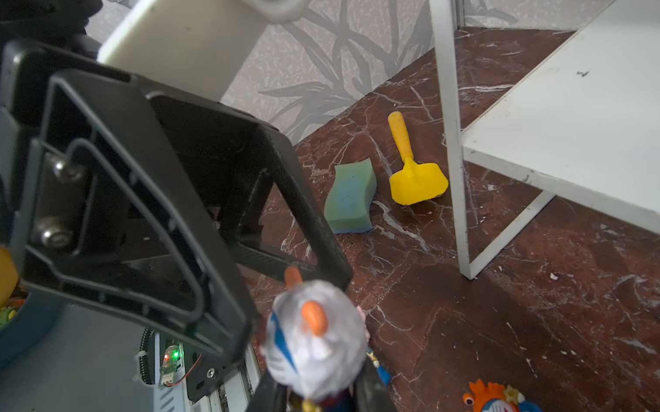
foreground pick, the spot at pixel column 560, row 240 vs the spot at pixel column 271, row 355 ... the spot at pixel column 271, row 355
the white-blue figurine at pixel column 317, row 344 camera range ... 74 mm
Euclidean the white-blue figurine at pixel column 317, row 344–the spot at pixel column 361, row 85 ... 722 mm
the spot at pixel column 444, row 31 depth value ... 159 mm
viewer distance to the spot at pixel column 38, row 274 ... 86 mm
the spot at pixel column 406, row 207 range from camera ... 406 mm
